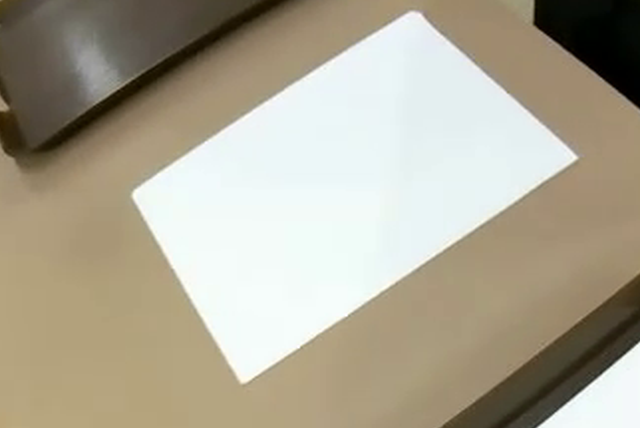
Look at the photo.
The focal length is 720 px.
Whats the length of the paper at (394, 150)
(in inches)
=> 11.7 in
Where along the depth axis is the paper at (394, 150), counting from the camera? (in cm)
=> 55.1 cm
